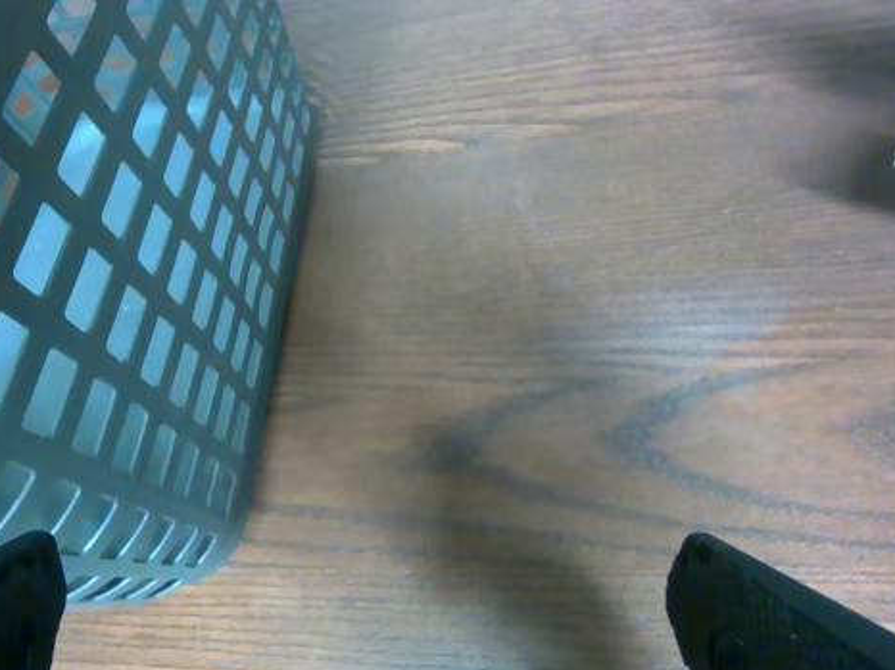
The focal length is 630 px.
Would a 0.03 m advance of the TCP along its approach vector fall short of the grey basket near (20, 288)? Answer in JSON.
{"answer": true}
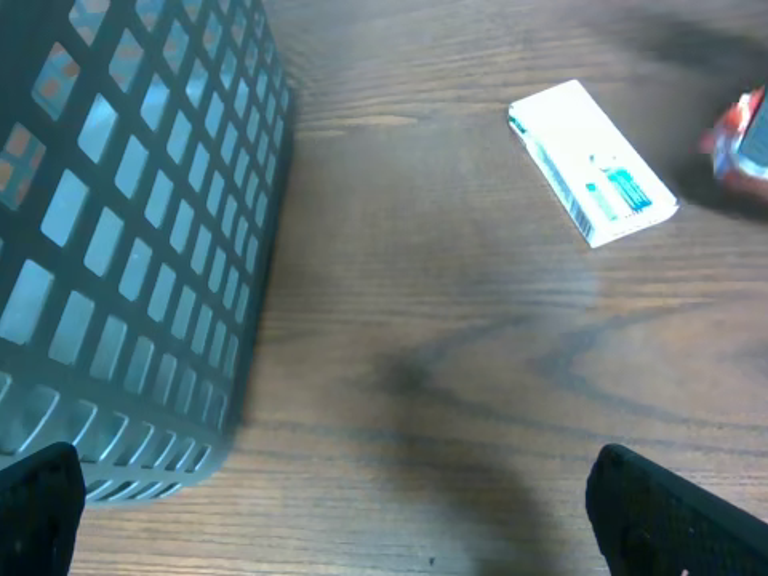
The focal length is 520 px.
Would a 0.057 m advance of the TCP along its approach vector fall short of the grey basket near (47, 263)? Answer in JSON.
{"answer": true}
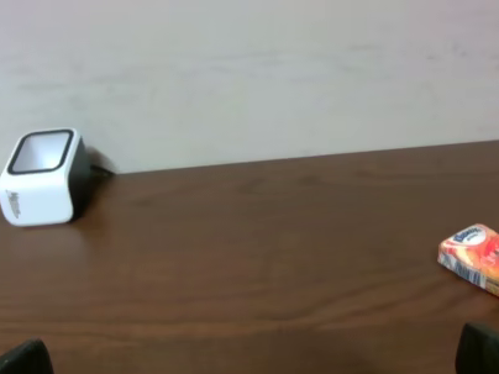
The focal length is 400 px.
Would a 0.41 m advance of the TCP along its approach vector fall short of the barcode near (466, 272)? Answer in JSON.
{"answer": false}
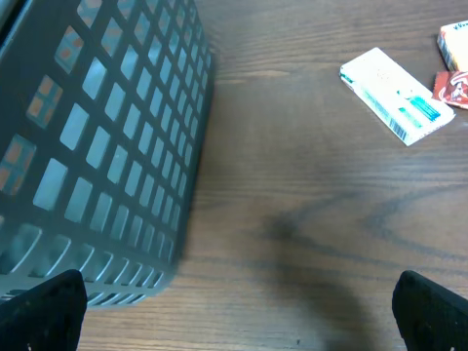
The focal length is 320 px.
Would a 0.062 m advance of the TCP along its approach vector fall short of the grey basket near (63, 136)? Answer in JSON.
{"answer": true}
